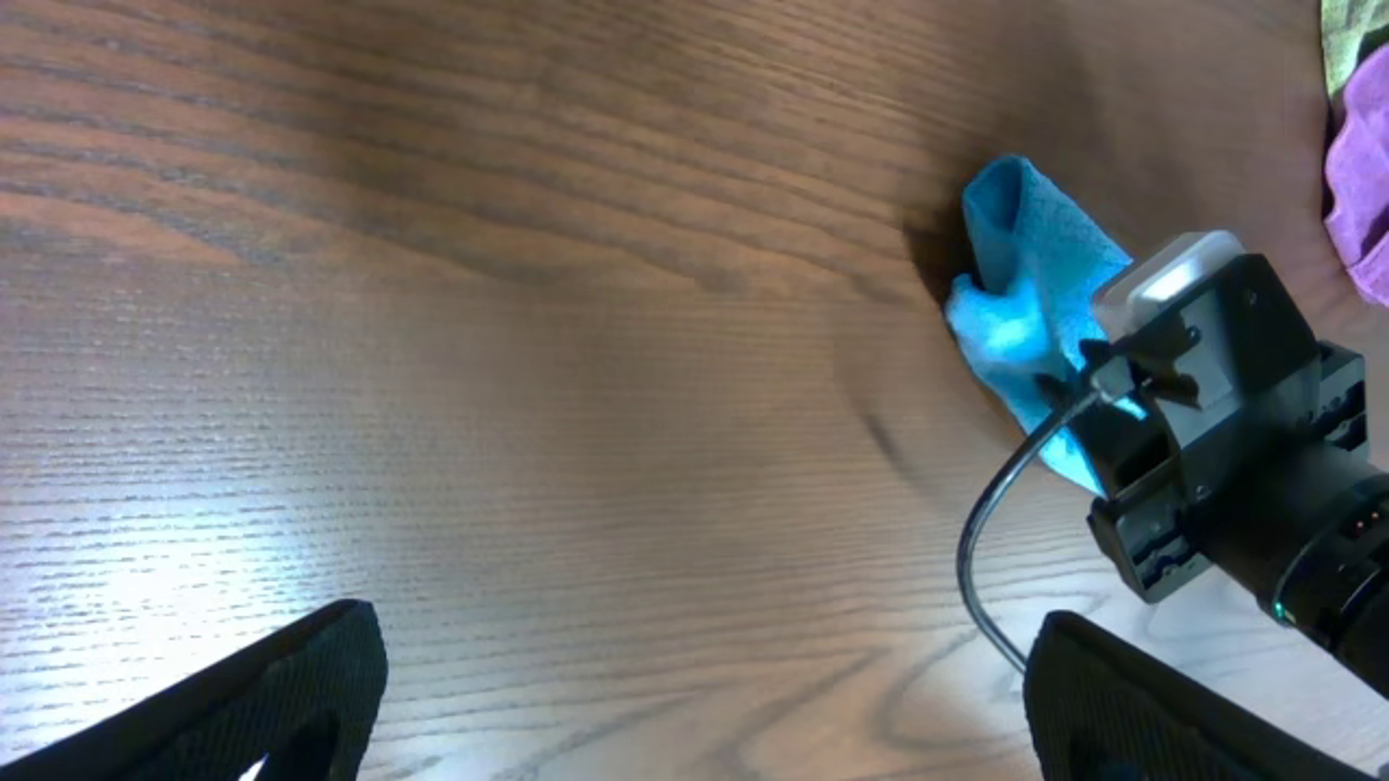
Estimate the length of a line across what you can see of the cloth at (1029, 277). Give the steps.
Physical span: about 8.0 cm
Opposite edges: (961, 346), (1089, 219)
Span in pixels = sqrt((1089 - 961)^2 + (346 - 219)^2) = 180 px
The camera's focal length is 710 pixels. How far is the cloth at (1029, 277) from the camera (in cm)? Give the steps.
Distance = focal length * physical span / span in pixels = 710 * 8.0 / 180 = 31.6 cm
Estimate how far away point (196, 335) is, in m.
0.22
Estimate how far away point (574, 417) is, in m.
0.28
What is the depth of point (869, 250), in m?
0.33
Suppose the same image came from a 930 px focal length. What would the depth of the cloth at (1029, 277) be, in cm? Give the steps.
Distance = focal length * physical span / span in pixels = 930 * 8.0 / 180 = 41.3 cm
